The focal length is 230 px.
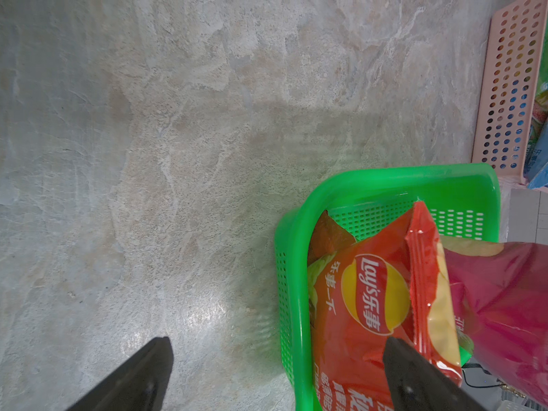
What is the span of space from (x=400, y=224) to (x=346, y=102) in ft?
0.71

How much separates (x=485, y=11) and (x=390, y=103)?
1.153ft

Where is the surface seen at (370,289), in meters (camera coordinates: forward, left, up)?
(0.136, -0.058, -0.048)

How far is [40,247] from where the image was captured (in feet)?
0.56

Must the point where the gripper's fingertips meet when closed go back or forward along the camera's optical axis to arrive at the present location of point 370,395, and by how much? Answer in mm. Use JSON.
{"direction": "forward", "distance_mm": 36}

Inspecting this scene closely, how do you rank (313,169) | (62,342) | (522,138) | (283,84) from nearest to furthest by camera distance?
(62,342), (283,84), (313,169), (522,138)

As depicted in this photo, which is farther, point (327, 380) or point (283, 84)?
point (283, 84)

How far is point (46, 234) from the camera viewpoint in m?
0.17

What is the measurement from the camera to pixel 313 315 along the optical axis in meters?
0.17

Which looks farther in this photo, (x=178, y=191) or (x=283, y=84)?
(x=283, y=84)

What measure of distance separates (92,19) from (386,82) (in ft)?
1.11

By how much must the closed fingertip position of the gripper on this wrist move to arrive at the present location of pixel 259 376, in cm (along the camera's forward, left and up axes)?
(17.1, 1.8, -13.5)

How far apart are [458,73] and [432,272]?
0.49m

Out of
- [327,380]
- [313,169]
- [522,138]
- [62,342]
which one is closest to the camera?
[327,380]

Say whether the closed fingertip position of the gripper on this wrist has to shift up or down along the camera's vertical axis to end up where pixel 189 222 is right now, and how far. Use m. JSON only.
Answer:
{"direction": "up", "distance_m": 0.039}

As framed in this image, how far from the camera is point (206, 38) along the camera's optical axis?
0.709 ft

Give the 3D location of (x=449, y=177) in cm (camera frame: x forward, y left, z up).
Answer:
(25.0, -19.4, 2.9)

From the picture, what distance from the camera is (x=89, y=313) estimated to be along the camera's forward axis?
18.5 cm

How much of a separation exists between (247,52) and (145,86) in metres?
0.10

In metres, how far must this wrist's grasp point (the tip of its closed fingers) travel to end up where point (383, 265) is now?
0.08

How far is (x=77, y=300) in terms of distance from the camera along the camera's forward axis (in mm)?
181

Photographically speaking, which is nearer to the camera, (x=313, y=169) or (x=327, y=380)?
(x=327, y=380)

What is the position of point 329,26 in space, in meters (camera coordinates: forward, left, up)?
(0.280, -0.066, 0.199)

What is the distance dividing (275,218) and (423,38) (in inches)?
14.62

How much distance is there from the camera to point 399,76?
35.0 centimetres

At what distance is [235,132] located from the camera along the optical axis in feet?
0.77

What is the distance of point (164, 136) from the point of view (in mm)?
205
